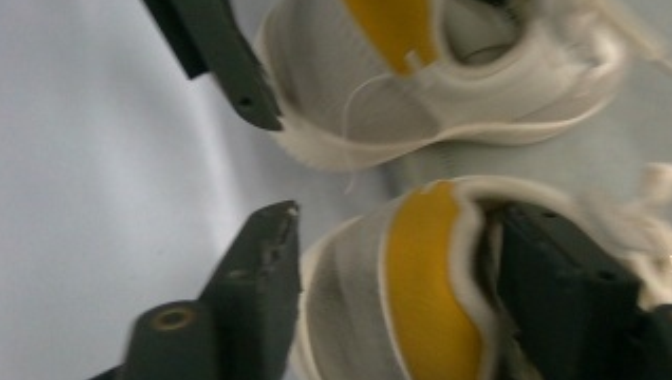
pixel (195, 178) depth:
0.16 m
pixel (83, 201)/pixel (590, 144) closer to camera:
pixel (83, 201)
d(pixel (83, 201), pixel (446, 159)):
0.13 m
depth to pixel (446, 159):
0.19 m
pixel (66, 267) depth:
0.14 m
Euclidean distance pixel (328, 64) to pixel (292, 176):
0.06 m
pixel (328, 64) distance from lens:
0.12 m
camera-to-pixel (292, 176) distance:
0.17 m
